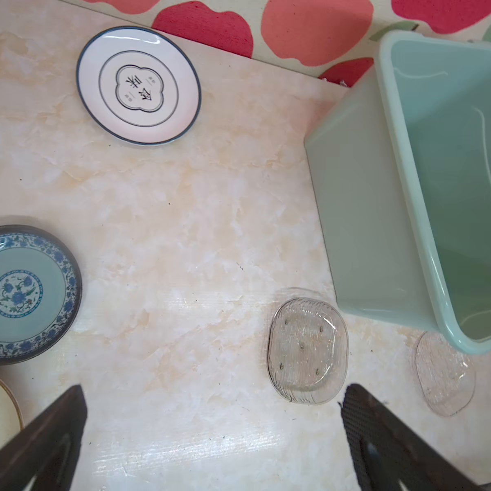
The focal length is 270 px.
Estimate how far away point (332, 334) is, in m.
0.46
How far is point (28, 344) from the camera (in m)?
0.33
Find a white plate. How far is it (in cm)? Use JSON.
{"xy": [138, 82], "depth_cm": 42.3}
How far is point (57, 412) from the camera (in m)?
0.08
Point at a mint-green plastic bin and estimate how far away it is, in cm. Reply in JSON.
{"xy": [449, 256], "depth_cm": 48.5}
